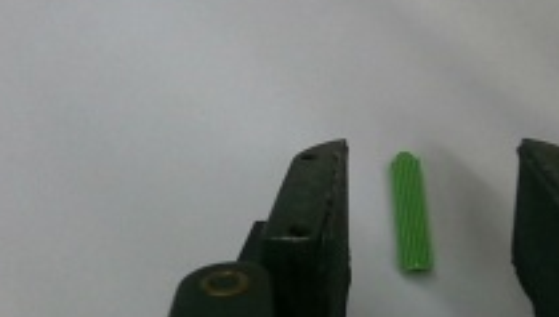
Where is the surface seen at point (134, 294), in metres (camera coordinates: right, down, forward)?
(-0.030, 0.029, 0.131)

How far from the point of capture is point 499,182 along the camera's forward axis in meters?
0.12

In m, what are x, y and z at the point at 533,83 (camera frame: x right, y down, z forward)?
(0.058, -0.017, 0.125)

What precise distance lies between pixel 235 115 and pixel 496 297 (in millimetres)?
71

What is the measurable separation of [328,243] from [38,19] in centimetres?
11.5

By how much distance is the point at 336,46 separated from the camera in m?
0.14

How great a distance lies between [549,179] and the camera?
79mm

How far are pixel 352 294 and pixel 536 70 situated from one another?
0.07m

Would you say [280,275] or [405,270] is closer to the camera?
[280,275]

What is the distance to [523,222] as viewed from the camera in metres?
0.09

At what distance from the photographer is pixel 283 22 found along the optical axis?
0.471ft

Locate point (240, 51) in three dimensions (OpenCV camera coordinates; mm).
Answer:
(-9, -26, 144)

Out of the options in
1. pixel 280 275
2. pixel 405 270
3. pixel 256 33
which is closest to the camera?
pixel 280 275

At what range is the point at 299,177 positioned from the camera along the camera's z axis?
8.8 centimetres

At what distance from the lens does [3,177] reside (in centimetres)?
14.7

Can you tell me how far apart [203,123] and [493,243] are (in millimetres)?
71

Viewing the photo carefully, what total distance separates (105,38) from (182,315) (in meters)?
0.10

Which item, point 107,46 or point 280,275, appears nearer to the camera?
point 280,275

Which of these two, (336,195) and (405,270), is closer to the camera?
(336,195)

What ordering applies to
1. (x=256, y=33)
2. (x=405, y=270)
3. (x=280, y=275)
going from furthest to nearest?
(x=256, y=33) > (x=405, y=270) > (x=280, y=275)

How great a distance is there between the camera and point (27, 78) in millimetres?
154

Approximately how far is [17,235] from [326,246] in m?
0.09

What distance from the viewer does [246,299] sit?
67 millimetres
